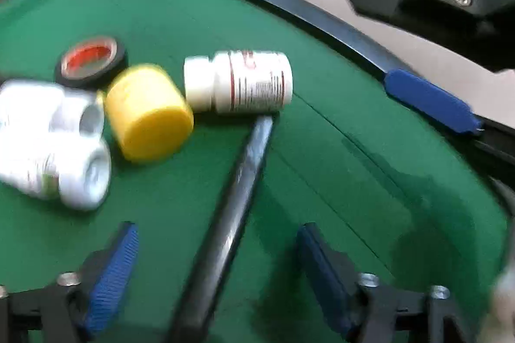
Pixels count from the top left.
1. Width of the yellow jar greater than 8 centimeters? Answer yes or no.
no
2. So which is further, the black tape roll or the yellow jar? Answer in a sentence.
I think the black tape roll.
